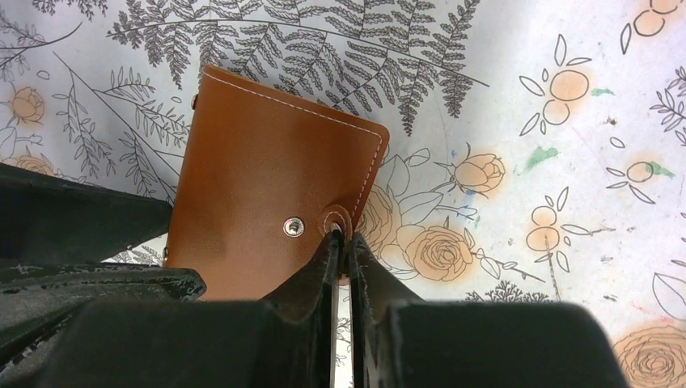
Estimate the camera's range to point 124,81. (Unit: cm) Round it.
roughly 16 centimeters
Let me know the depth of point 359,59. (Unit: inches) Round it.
roughly 5 inches
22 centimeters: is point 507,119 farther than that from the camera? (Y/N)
N
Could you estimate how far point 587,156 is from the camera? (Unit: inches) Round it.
roughly 5 inches
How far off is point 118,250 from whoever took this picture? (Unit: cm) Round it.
roughly 16 centimeters
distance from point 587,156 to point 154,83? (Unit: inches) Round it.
roughly 7 inches
